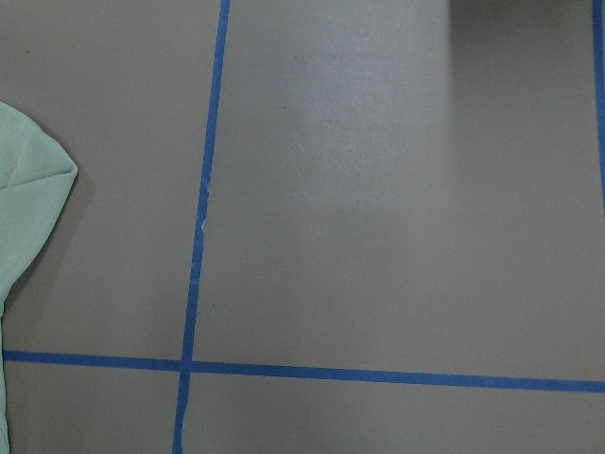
How far is pixel (x=470, y=353) from where the picture was taken? Answer in a sentence. The distance from the camera to pixel (x=470, y=353) comes out to 41 centimeters.
From where this photo was taken, how far away is pixel (x=348, y=125)? Tell me briefly. The camera is separated from pixel (x=348, y=125) by 45 centimeters.
Give the depth of pixel (x=198, y=411) relative to the camera. Tell me briefly. The z-distance from the camera to pixel (x=198, y=411) is 40 centimeters.
Compute the depth of pixel (x=292, y=26) in camera coordinates. Tell me briefly. The camera is separated from pixel (x=292, y=26) by 48 centimeters.
How far is pixel (x=285, y=82) from me, looking through this camera? Answer in a sentence. In this image, the depth of pixel (x=285, y=82) is roughly 46 centimeters.
how far away is pixel (x=514, y=242) from the camera in this shot
Tell me briefly. In camera coordinates, pixel (x=514, y=242) has a depth of 42 centimeters.
Roughly how far is pixel (x=198, y=411) from pixel (x=470, y=353) in the actual scene? Tell me briefly. Between pixel (x=198, y=411) and pixel (x=470, y=353), the distance is 26 centimeters.
I'd like the distance from the camera to pixel (x=481, y=91). Answer in a sentence. From where the picture was taken, pixel (x=481, y=91) is about 45 centimeters away.
